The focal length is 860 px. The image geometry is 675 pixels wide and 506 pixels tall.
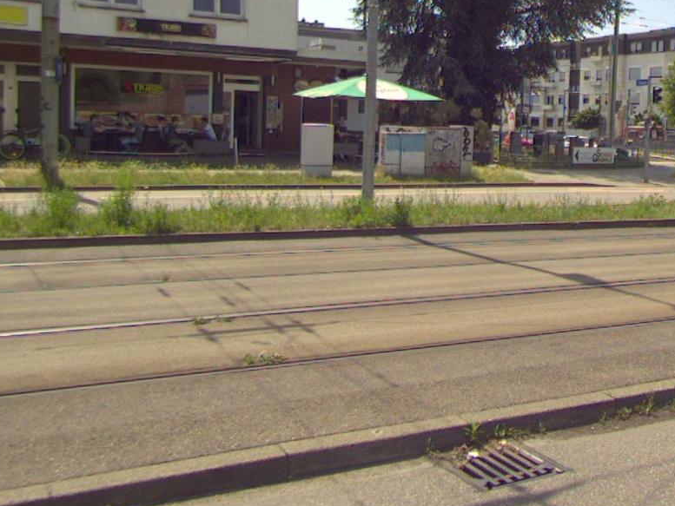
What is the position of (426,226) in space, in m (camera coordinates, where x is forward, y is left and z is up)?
(11.82, -1.23, 0.36)

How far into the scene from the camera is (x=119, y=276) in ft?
26.5

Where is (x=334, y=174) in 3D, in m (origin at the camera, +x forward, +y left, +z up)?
(22.96, 0.03, 2.04)

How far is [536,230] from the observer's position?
11759mm

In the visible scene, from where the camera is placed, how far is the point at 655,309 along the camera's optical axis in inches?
271

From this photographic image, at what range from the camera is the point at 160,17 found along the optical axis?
27.1 meters

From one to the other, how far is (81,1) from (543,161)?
1589 cm

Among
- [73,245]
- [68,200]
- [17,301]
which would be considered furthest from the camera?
[68,200]

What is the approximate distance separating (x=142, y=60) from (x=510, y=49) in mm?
18605

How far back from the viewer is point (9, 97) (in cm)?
2859

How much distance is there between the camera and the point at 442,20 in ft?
126

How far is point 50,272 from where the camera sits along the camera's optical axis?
8.20m

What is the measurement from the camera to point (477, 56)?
38.4 meters

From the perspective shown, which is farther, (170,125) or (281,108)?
(281,108)

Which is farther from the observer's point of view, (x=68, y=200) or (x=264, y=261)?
(x=68, y=200)

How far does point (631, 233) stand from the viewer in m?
11.6

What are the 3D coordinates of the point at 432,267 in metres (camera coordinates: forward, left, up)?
(8.71, -0.97, -0.14)

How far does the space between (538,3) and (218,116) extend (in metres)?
15.5

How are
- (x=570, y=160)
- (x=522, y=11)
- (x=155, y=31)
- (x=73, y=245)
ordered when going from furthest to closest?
(x=522, y=11) → (x=570, y=160) → (x=155, y=31) → (x=73, y=245)

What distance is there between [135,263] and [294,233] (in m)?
2.59

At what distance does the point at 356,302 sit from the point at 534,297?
5.20 feet

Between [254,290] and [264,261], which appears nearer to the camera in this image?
[254,290]

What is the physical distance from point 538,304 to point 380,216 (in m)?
5.04
